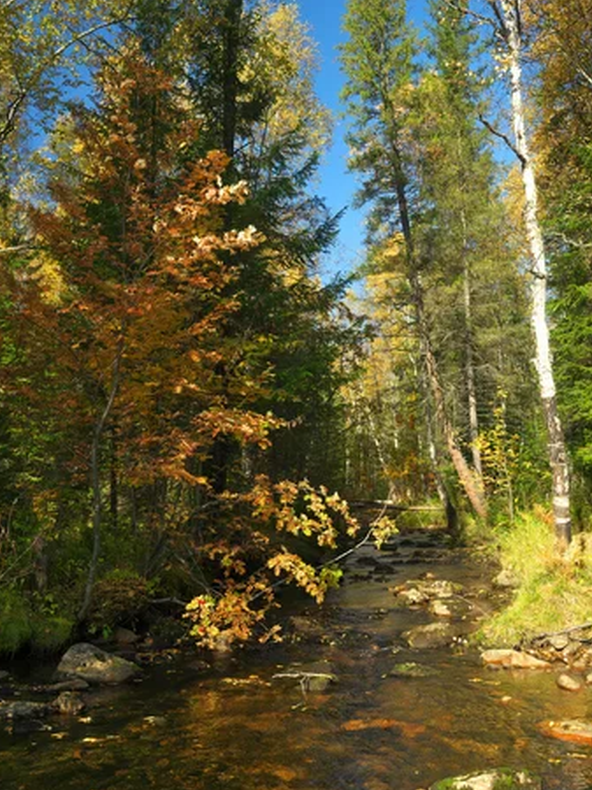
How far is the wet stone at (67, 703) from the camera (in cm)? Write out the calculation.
Opposite edges: (52, 704), (85, 705)
True size ≈ 36.0 cm
Size in the image = √((85 - 52)² + (705 - 704)²) = 33 px
Focal length ≈ 620 px
Distance = focal length · true size / size in the image = 620 · 36.0 / 33 = 676.4 cm
